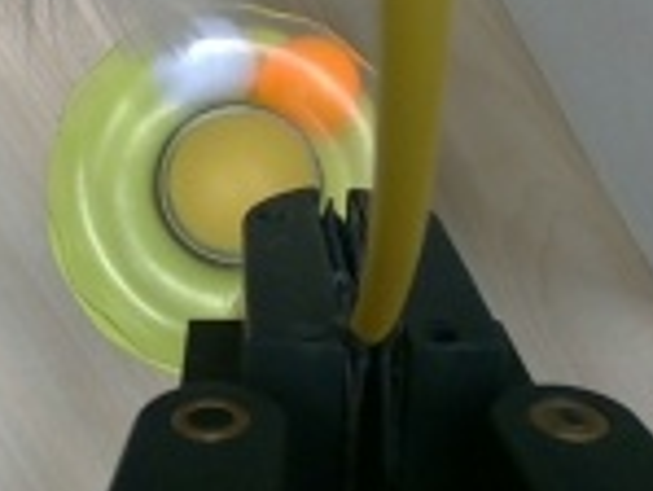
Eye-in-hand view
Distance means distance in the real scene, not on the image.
Q1. What distance is there between point (523, 98) and point (344, 361)? A rough figure will do.
A1. roughly 238 millimetres

Q2. what depth is point (471, 225) at
A rough figure will do.
A2. roughly 307 millimetres

Q3. Which is farther from the spot the photo was taken from, point (620, 313) or point (344, 361)?
A3. point (620, 313)

Q4. How far off is point (523, 138) from point (620, 313)? A rough figure will do.
A4. roughly 66 millimetres

Q5. Quick check: how far is point (471, 225) from point (300, 256)? A rough figure will do.
A5. roughly 209 millimetres

Q6. What's the z-distance of point (523, 138) from the camera? A rough figure will do.
A6. roughly 308 millimetres

Q7. please estimate depth for point (646, 247)
A rough figure will do.
A7. roughly 308 millimetres

Q8. Which one is less deep in the scene, point (523, 98) or point (300, 256)?
A8. point (300, 256)

